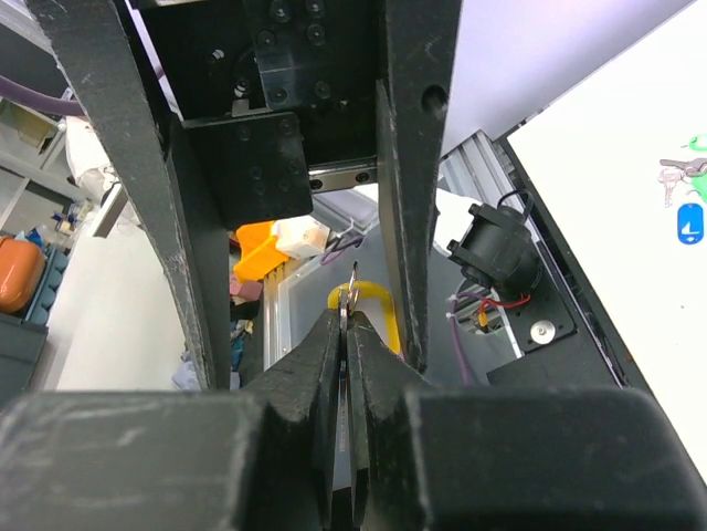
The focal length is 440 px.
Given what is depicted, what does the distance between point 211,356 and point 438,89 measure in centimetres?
10.3

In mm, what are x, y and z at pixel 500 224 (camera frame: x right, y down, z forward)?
(163, -43, 473)

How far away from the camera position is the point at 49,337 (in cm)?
203.2

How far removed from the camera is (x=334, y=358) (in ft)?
0.343

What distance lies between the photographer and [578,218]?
55.7 cm

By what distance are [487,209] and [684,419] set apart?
0.272 metres

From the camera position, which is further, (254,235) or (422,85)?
(254,235)

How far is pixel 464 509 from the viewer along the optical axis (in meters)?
0.029

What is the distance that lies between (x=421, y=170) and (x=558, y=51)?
65.8cm

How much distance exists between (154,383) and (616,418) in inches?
100.10

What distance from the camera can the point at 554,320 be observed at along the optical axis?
1.713 ft

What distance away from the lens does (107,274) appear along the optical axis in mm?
2433

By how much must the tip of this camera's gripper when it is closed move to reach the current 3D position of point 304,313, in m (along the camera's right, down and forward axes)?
(-0.092, 0.082, 0.740)

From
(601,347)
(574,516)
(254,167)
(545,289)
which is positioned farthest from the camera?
(545,289)

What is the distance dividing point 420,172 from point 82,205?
315.5 centimetres

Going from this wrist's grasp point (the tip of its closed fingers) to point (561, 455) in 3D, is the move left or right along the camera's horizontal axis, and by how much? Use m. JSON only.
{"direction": "right", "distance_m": 0.018}

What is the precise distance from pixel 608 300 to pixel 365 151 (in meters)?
0.438

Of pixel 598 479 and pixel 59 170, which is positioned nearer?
pixel 598 479

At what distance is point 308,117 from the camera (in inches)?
6.11

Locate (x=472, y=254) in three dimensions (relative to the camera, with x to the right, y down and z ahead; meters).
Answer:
(0.132, -0.010, 0.475)

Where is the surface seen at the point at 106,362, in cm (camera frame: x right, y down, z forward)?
(-121.9, 48.9, 214.9)

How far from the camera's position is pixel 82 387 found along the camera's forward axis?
79.06 inches

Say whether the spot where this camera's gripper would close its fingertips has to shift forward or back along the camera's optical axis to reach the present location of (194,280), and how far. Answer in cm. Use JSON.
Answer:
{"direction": "back", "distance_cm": 2.2}

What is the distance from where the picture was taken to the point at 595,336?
1.607 ft

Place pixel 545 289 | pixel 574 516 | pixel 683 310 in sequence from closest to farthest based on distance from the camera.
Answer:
pixel 574 516, pixel 683 310, pixel 545 289

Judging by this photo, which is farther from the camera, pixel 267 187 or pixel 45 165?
pixel 45 165

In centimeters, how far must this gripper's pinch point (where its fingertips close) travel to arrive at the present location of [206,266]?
4.8
